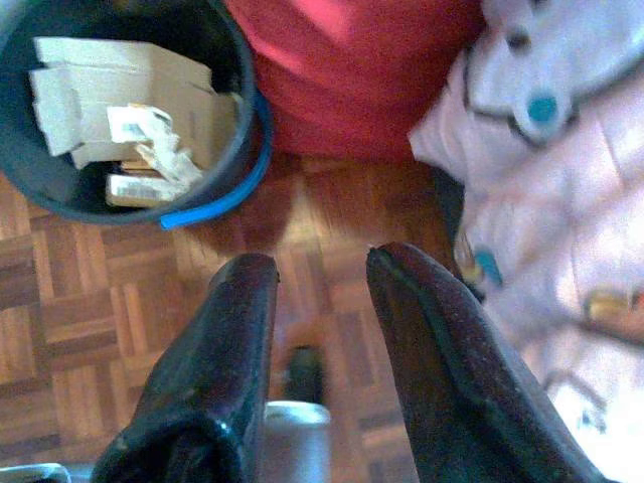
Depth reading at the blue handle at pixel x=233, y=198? About 21.4 inches
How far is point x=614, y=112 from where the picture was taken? About 9.1 inches
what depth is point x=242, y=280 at About 3.1 inches
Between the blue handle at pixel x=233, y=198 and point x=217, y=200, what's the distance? About 1.1 inches
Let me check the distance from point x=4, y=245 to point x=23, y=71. About 15.5 inches
